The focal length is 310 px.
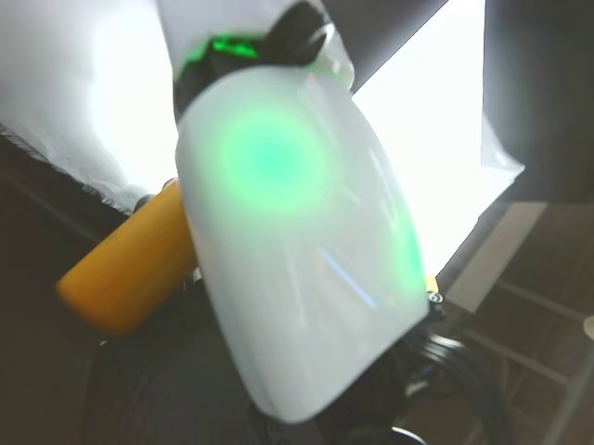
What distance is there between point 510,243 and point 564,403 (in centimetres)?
107.2

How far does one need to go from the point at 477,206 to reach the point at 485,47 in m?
0.368

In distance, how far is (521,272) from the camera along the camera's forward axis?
90.98 inches

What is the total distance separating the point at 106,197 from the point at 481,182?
2.461ft

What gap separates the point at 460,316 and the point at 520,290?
1.578 feet

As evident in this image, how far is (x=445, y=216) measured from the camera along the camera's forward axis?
68.7 cm

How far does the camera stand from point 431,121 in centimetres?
51.0

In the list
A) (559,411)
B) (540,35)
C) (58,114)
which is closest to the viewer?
(58,114)

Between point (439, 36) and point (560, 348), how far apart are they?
240.7 cm

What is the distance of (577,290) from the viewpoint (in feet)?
6.958

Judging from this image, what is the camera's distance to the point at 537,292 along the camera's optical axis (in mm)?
2229

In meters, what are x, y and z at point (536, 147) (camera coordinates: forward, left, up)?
(0.712, -0.543, 0.243)

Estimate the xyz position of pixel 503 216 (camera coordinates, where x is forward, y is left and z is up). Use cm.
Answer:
(228.7, -147.1, 25.2)

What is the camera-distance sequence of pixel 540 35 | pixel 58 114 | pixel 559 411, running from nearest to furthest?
pixel 58 114, pixel 540 35, pixel 559 411

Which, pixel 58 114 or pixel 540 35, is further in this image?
pixel 540 35

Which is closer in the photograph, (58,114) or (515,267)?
(58,114)

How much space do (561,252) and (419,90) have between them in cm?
250.4

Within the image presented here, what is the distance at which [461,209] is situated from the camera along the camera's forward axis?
716mm

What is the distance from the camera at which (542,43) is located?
1.715ft

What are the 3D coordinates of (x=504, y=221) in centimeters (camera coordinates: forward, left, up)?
(227.5, -147.1, 21.6)

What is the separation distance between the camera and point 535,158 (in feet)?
2.437

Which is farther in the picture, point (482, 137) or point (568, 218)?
point (568, 218)

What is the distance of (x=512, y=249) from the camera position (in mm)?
2201
